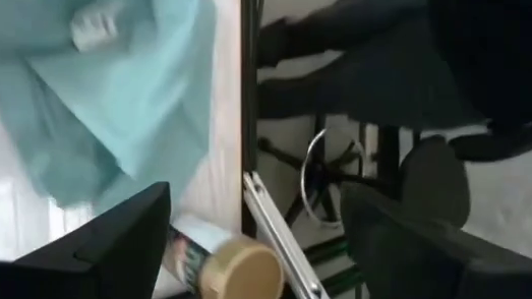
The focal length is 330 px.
Question: Relative to the black frame rail at [248, 108], does the tan-topped jar at [242, 280] belong to the background or the foreground of the shot?
Answer: The foreground

Question: If the black frame rail at [248, 108] were picked up and set down right beside the tan-topped jar at [242, 280], would it have moved mostly toward the camera or away from the camera?
Answer: Toward the camera

